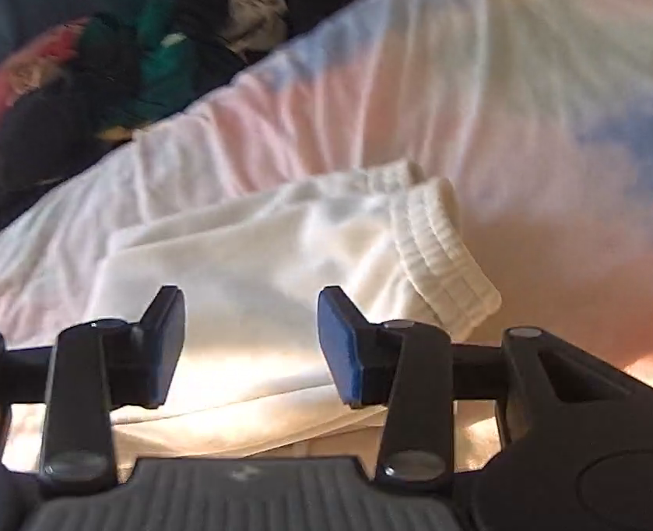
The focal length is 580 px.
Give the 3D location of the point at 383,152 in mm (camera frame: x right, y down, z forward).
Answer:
(59, -113, 581)

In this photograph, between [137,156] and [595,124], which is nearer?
[595,124]

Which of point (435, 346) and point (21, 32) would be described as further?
point (21, 32)

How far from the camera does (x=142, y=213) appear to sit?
2.111ft

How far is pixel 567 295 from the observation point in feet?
1.362

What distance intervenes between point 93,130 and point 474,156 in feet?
2.896

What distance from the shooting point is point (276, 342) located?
1.353ft

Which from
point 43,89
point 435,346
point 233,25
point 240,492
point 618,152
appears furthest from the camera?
point 233,25

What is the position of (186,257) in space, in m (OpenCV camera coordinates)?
(-0.120, -0.006, 0.490)

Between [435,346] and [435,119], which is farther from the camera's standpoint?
[435,119]

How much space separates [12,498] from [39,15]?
67.99 inches

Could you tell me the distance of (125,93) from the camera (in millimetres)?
1168

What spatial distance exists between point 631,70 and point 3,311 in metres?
0.756

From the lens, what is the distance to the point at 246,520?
0.055 m

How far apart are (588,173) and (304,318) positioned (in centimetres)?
28.0

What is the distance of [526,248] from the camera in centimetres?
45.7

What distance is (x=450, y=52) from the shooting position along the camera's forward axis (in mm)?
654

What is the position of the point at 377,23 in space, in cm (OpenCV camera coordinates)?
(7.6, -32.5, 74.0)

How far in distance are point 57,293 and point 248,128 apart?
0.984 ft

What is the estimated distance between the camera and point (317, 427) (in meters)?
0.374

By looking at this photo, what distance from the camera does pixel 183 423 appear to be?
1.219ft

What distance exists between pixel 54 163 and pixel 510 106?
945mm

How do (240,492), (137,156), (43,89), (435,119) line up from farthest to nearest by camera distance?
(43,89)
(137,156)
(435,119)
(240,492)
